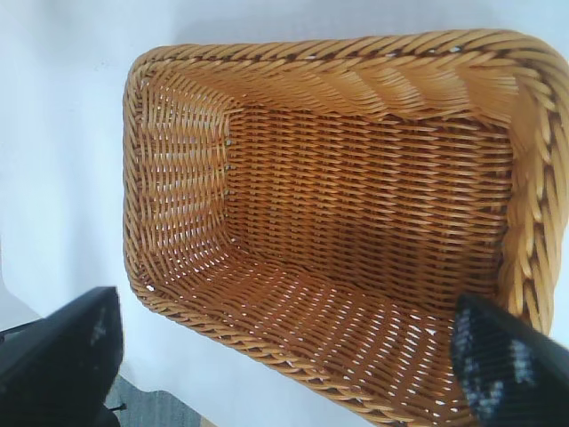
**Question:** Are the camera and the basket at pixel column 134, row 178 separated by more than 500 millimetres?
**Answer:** No

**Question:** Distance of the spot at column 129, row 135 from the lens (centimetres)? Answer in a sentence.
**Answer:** Relative to the camera, the spot at column 129, row 135 sits at a depth of 32.8 centimetres.

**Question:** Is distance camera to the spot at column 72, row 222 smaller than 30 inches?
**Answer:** Yes

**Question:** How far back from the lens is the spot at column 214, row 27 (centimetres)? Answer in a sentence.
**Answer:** The z-distance from the camera to the spot at column 214, row 27 is 38.0 centimetres.

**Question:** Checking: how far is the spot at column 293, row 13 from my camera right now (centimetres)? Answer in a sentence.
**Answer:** The spot at column 293, row 13 appears at a camera distance of 33.1 centimetres.

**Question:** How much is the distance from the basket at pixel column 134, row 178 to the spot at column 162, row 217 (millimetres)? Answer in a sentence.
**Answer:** In the real scene, the basket at pixel column 134, row 178 and the spot at column 162, row 217 are separated by 39 millimetres, point to point.

